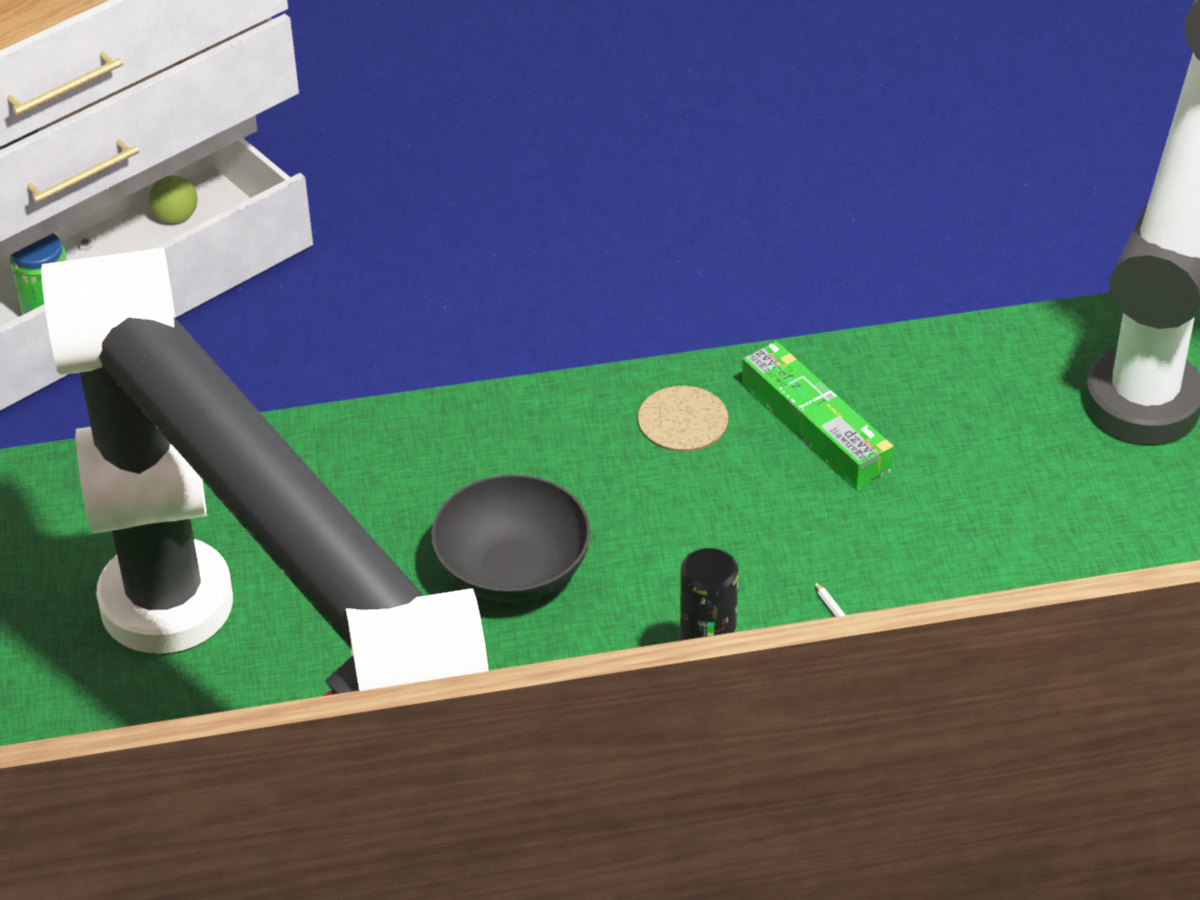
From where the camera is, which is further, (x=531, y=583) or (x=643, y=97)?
(x=643, y=97)

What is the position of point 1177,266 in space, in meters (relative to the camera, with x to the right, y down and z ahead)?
(0.556, -0.177, 2.574)

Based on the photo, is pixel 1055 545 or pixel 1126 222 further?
pixel 1126 222

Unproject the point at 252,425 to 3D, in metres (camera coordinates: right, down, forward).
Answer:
(-0.295, -0.021, 2.271)

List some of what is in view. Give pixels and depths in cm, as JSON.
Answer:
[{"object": "coaster", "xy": [683, 418], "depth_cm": 277.1}, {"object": "bowl", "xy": [511, 537], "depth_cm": 265.6}]

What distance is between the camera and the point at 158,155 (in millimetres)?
3660

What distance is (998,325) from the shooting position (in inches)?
113.00

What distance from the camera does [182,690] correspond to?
8.297ft

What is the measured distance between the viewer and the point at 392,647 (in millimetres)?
2169

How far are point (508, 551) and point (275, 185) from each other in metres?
1.462

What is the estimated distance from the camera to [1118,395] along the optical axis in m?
2.743

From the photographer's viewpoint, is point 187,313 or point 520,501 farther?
point 187,313

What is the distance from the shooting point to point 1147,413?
2724 millimetres

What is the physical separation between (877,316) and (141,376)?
5.820 feet

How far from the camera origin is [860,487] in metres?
2.701

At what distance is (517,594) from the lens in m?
2.550

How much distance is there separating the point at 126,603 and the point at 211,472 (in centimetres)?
34.4

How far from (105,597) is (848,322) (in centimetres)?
157.8
